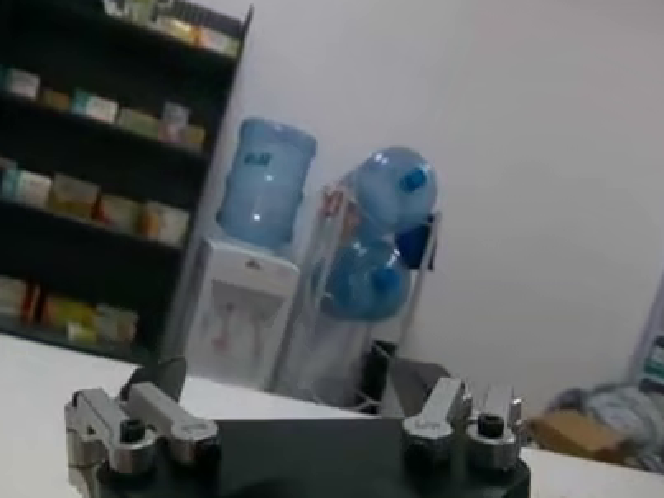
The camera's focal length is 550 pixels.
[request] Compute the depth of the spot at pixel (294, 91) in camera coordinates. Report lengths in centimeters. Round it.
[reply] 200 cm
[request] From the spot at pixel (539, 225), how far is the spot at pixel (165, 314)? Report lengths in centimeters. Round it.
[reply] 157 cm
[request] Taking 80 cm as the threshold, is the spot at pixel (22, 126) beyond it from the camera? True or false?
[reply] true
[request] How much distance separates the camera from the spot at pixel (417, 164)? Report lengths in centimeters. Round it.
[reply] 171 cm
